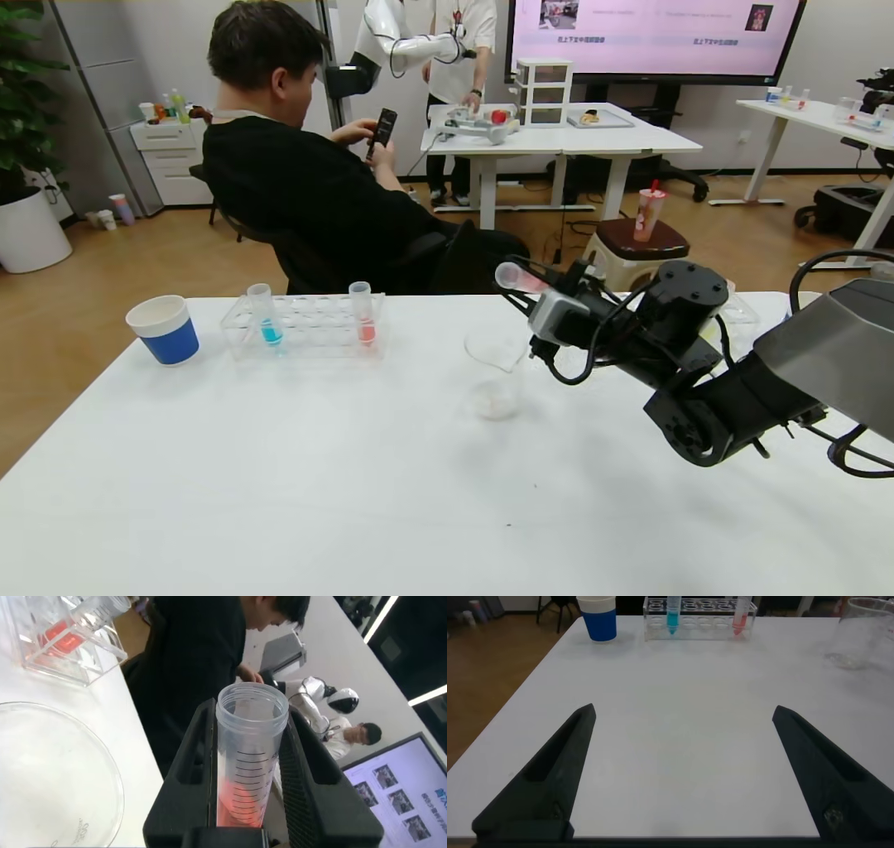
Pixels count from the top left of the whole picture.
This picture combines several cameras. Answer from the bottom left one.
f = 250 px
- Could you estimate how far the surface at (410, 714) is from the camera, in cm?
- Around 249.7 cm.
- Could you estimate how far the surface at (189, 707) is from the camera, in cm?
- Around 63.7 cm.
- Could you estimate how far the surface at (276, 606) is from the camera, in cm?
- Around 74.7 cm.
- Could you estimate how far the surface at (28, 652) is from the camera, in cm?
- Around 27.3 cm.
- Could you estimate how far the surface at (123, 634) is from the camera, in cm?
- Around 231.4 cm.
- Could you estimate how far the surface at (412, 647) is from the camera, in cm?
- Around 357.9 cm.
